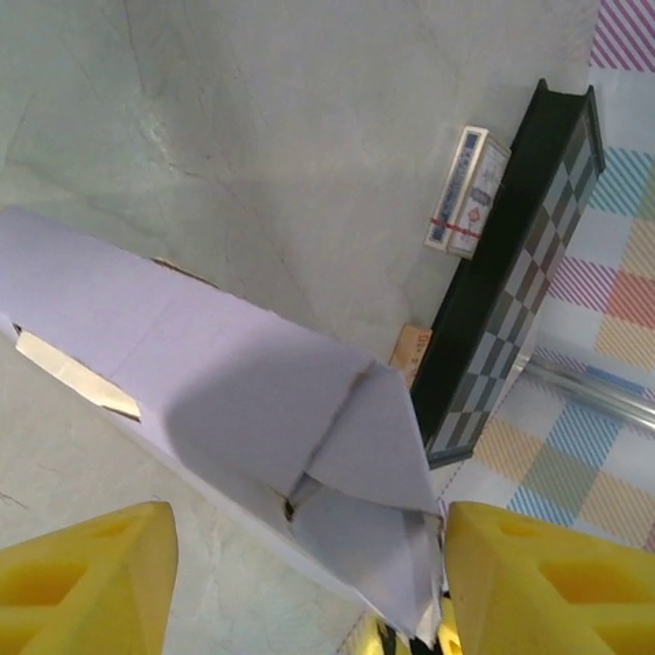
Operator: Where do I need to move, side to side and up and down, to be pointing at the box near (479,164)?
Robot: 12.3 centimeters to the right / 1.2 centimeters up
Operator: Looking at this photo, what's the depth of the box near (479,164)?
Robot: About 37.8 centimeters
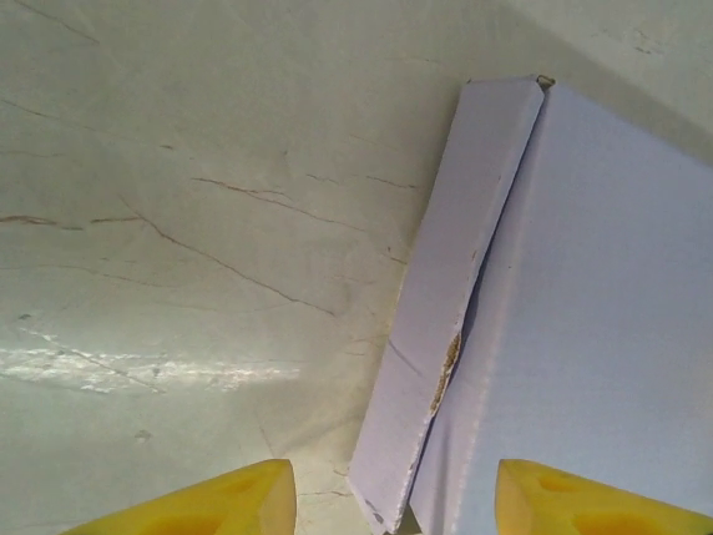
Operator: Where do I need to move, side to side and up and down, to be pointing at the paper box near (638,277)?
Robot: 7.7 centimeters to the right / 1.2 centimeters up
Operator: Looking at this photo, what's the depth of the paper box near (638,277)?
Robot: About 15.2 centimeters
